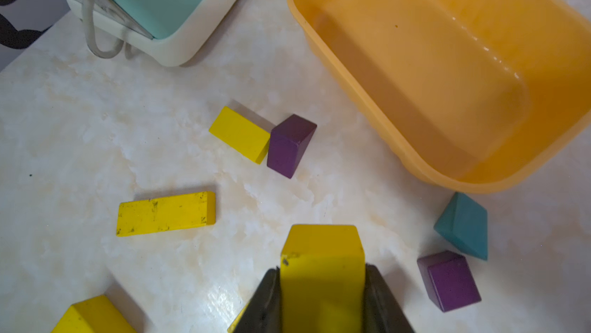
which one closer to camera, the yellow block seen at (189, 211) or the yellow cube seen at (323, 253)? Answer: The yellow cube.
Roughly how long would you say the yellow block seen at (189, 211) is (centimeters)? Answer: 9.3 cm.
